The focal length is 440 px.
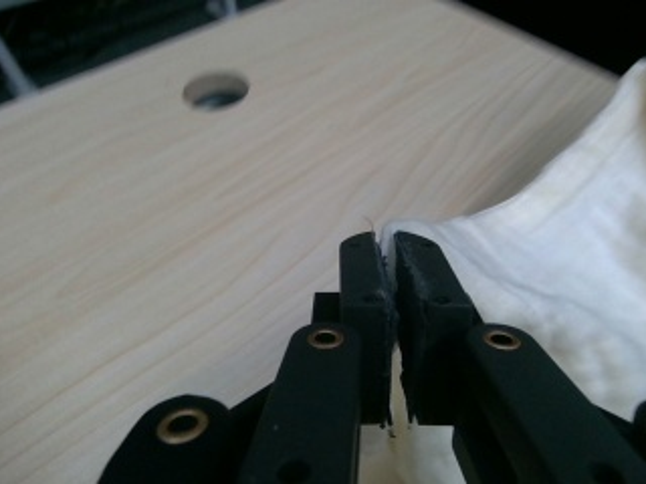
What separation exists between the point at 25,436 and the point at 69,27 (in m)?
1.86

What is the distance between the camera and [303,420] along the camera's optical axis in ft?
0.18

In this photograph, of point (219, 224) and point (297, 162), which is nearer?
point (219, 224)

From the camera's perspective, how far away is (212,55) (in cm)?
36.5

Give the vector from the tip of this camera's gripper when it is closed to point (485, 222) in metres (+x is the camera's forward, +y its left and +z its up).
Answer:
(0.062, -0.050, 0.015)

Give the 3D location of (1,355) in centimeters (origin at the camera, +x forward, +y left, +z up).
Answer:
(21.3, 15.1, -5.4)

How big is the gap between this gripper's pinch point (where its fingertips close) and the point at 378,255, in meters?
0.01

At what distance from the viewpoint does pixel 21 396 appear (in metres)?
0.20

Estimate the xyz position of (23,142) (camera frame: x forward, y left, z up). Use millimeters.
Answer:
(302, 199, 67)

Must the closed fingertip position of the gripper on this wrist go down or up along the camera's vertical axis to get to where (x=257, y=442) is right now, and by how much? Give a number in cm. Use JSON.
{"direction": "down", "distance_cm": 1.7}

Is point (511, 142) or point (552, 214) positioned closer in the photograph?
point (552, 214)

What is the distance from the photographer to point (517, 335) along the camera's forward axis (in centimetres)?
7.2

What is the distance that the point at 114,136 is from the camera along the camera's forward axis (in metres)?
0.30

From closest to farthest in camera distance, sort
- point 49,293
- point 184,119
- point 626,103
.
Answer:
point 626,103 → point 49,293 → point 184,119

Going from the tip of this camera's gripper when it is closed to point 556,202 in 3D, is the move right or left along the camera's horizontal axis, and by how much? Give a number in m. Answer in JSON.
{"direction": "right", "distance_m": 0.085}

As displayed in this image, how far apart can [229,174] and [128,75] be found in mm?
142

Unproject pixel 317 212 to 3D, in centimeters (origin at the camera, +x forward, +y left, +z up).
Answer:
(26.3, 0.3, 1.7)

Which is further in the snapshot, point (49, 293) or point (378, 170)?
point (378, 170)

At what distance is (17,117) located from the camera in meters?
0.32

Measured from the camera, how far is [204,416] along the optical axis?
61 millimetres

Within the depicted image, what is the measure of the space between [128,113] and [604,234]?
308 mm

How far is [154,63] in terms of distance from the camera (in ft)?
1.18

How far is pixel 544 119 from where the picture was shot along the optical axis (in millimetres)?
313

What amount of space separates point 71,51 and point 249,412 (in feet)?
6.08

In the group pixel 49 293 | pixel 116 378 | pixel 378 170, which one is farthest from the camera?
pixel 378 170

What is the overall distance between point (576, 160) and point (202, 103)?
26.5 cm

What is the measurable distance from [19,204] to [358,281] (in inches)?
10.30
